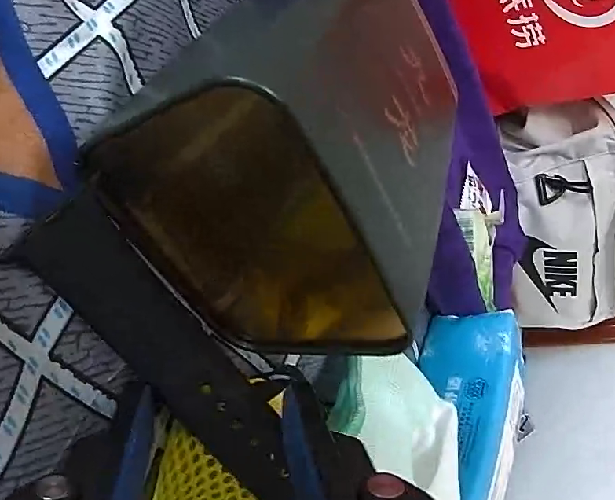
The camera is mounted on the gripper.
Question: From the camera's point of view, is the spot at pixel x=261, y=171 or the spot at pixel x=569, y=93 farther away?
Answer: The spot at pixel x=569, y=93.

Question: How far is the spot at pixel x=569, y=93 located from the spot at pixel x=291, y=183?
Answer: 39.3 centimeters.

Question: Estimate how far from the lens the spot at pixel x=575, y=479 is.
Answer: 61.2 centimeters.

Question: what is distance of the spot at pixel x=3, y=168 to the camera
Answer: 8.9 centimeters.

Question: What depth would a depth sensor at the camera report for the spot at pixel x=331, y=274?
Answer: 10.3 centimeters.

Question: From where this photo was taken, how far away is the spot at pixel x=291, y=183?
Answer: 8.8 centimeters.

